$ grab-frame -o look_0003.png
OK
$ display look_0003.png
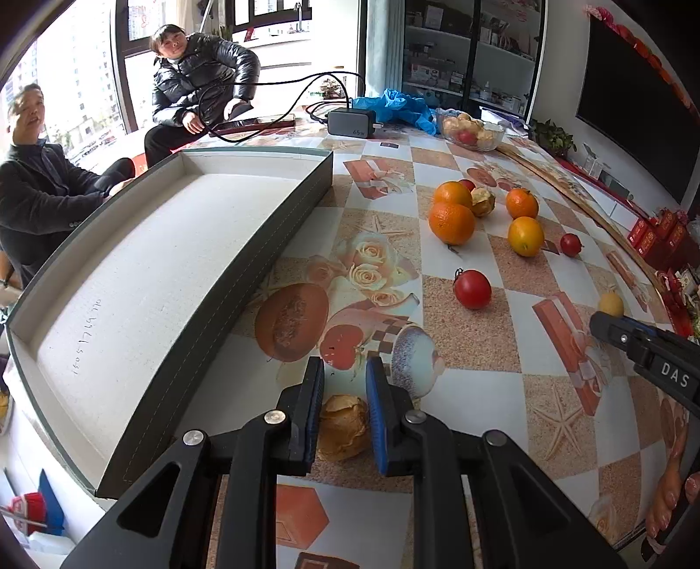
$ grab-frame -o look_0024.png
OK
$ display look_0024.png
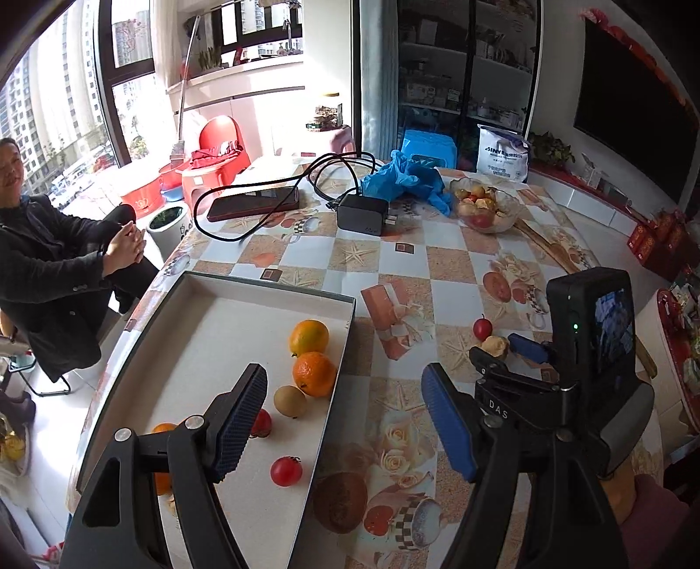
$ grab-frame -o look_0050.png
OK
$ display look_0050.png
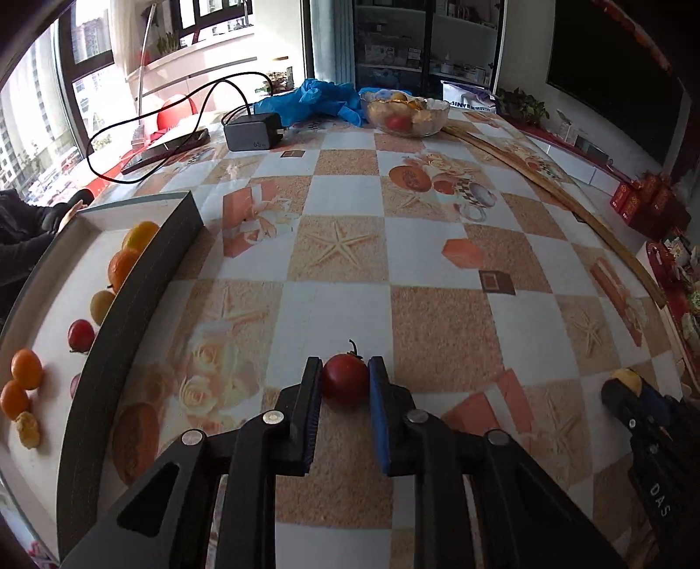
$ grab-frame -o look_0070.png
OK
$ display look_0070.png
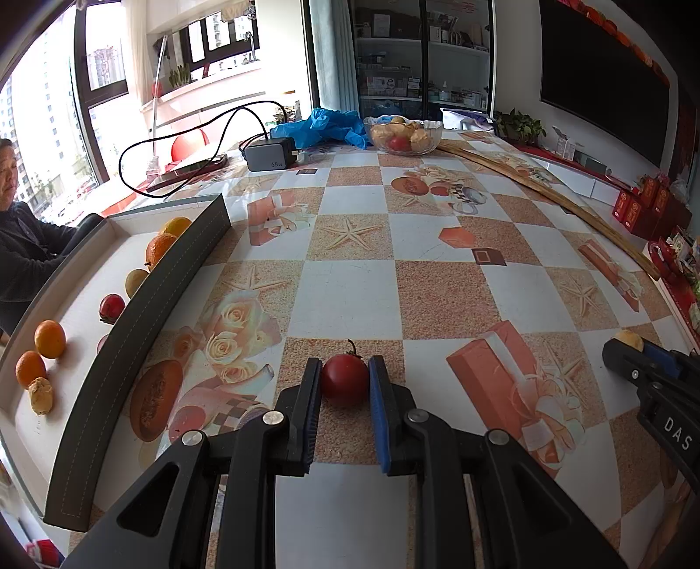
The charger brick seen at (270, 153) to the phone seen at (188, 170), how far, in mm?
approximately 193 mm
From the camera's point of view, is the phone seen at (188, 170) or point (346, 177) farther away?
the phone seen at (188, 170)
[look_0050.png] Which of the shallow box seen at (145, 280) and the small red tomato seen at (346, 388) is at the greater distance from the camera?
the shallow box
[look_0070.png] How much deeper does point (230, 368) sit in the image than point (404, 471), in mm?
approximately 68 mm
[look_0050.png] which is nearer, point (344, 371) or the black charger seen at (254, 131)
point (344, 371)
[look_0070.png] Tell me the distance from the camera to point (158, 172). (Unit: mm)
approximately 1453 mm
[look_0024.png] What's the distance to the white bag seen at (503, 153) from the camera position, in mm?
approximately 1217 mm
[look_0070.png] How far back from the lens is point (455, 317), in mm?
approximately 146 mm
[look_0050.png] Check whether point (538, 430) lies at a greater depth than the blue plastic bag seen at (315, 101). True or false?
false
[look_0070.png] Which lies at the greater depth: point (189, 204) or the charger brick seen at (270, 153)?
the charger brick seen at (270, 153)
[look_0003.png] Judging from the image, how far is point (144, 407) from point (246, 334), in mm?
approximately 71 mm
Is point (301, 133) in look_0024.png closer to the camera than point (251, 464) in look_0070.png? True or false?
false
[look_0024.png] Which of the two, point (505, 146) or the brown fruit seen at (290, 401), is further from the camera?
point (505, 146)
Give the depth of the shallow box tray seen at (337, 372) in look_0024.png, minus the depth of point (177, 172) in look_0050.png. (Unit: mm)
-64 mm
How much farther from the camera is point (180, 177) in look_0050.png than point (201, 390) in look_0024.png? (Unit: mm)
42 mm
